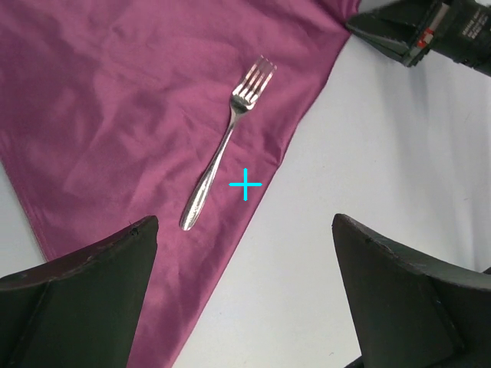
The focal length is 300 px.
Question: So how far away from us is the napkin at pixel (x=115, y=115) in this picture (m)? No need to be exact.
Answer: 0.27 metres

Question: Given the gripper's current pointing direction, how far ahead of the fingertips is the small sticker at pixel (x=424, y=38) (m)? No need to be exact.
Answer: 0.24 metres

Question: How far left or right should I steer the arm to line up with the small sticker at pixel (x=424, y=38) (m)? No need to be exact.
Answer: right: 0.20 metres

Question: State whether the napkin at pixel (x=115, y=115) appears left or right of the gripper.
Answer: left

